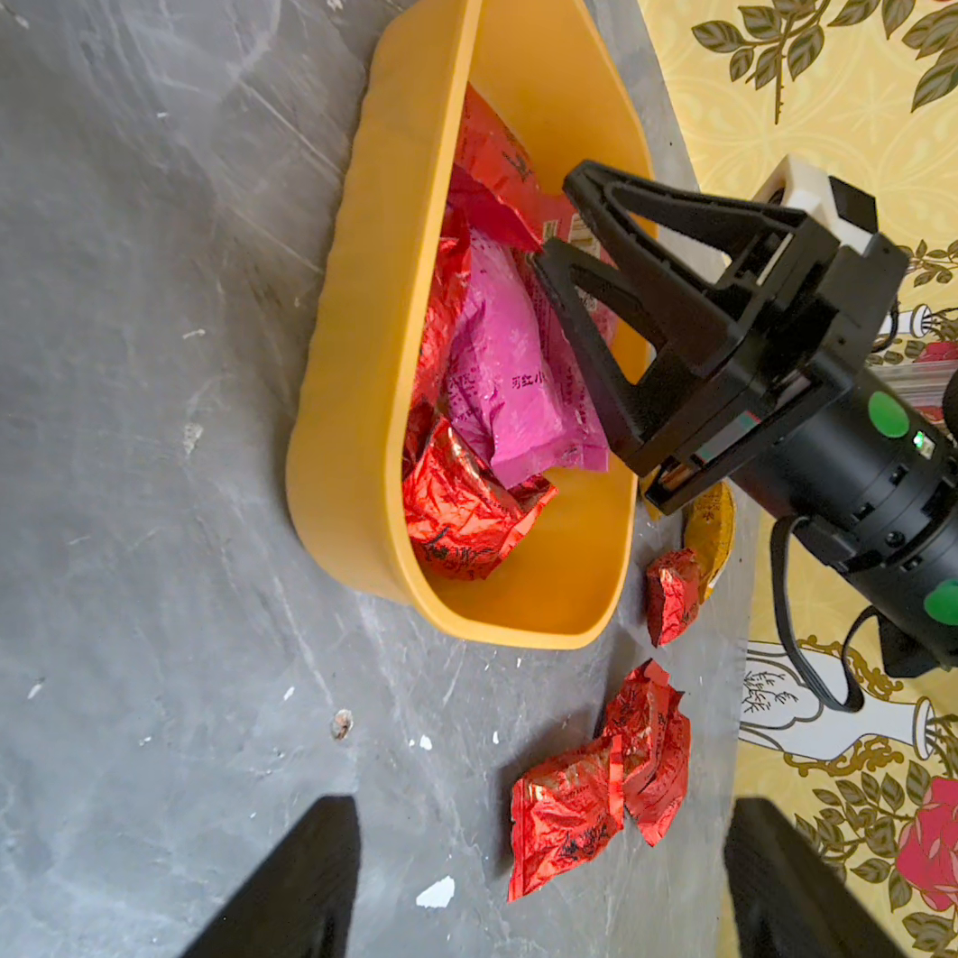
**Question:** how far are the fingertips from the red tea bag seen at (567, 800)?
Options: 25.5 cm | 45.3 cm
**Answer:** 25.5 cm

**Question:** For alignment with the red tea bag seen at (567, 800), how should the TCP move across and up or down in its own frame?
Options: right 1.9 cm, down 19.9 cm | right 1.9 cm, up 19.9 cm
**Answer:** right 1.9 cm, down 19.9 cm

